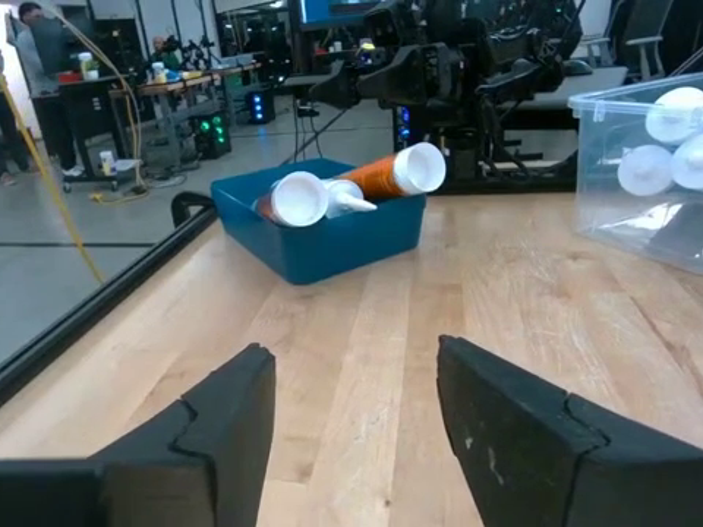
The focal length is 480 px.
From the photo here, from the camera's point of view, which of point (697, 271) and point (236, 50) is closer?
point (697, 271)

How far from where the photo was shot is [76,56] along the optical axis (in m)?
3.826

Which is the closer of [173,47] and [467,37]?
[467,37]

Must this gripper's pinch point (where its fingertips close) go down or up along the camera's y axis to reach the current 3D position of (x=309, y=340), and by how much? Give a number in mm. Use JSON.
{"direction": "down", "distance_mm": 45}

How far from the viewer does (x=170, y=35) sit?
4.546 metres

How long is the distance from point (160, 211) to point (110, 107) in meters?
1.367

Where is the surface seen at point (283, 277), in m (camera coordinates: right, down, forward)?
(-0.074, 0.015, 0.503)

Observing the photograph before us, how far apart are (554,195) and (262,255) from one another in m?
0.424

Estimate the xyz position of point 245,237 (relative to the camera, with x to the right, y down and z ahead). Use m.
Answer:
(-0.132, -0.031, 0.575)

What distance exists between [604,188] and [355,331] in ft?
1.016

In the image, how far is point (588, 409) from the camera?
7.2 centimetres

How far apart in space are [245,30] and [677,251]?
5546mm

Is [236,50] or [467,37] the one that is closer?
[467,37]

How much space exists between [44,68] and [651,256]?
4.424 m

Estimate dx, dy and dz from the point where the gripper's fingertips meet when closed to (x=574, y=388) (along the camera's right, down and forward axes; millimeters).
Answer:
(149, 64, 220)

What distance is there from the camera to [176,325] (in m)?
0.434

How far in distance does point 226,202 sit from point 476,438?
1.787 feet

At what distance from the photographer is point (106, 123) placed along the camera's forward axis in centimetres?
411.7

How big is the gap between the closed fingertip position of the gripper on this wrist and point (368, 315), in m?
0.323

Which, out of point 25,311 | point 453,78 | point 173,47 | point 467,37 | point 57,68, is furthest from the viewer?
point 173,47

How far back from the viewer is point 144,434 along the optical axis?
0.061 metres

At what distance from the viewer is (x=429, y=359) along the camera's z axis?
14.48 inches

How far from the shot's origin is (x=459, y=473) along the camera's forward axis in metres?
0.271

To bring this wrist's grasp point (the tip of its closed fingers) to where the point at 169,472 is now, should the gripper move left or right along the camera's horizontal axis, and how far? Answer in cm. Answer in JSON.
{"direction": "left", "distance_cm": 1.8}

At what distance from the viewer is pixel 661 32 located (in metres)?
4.052

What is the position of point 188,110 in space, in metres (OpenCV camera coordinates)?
(-1.647, -1.537, 4.635)

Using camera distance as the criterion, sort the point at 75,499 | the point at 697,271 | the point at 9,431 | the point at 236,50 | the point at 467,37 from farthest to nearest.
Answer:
the point at 236,50, the point at 467,37, the point at 697,271, the point at 9,431, the point at 75,499
